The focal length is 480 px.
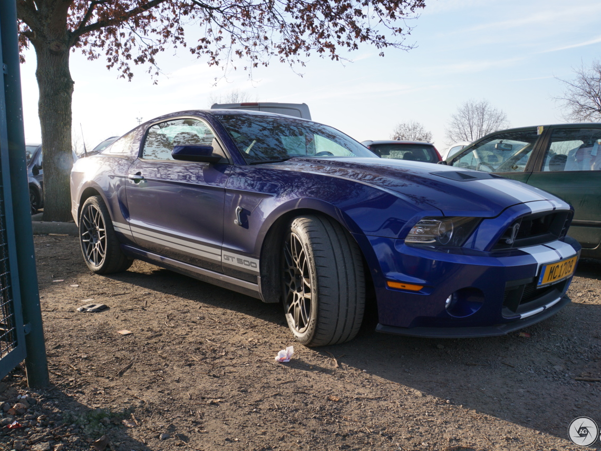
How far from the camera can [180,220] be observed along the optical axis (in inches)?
141

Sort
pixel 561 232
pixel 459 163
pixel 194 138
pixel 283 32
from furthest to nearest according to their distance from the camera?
pixel 283 32
pixel 459 163
pixel 194 138
pixel 561 232

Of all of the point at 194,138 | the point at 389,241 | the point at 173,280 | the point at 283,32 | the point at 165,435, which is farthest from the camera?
the point at 283,32

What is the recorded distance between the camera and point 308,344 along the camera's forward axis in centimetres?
283

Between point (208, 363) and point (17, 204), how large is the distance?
1.25 meters

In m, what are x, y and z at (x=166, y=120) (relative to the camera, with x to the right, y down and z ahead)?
(-1.14, -0.90, 4.12)

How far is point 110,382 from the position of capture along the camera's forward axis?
7.96 feet

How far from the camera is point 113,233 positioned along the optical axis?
4.33 metres

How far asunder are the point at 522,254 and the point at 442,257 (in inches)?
19.5

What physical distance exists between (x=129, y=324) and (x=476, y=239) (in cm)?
230

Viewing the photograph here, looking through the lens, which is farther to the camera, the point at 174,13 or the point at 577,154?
the point at 174,13

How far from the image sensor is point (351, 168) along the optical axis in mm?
2981

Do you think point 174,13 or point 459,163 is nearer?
point 459,163

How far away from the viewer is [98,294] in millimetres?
4017

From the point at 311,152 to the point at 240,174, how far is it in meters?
0.66

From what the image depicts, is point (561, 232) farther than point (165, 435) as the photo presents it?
Yes

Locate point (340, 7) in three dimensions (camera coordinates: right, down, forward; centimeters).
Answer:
(75, -410, 904)

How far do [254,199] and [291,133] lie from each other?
916 mm

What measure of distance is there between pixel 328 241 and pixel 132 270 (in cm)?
291

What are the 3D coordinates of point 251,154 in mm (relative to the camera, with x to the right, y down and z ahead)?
(-343, -493, 3360)

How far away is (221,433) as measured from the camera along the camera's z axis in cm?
200

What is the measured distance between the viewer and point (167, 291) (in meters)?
4.10

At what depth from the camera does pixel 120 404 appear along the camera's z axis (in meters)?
2.20
